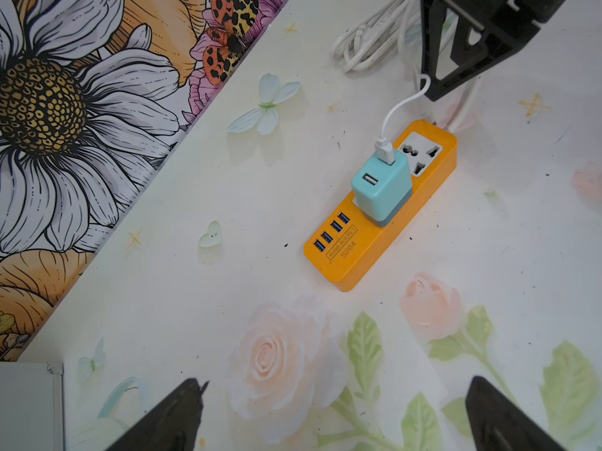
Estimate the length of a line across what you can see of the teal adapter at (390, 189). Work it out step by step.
Real size ≈ 4.5 cm
Endpoints: (363, 166), (406, 202)
Size in the image = √((406 - 363)² + (202 - 166)²) = 56 px
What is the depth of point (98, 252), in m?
0.404
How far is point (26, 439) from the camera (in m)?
0.275
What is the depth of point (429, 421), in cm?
19.8
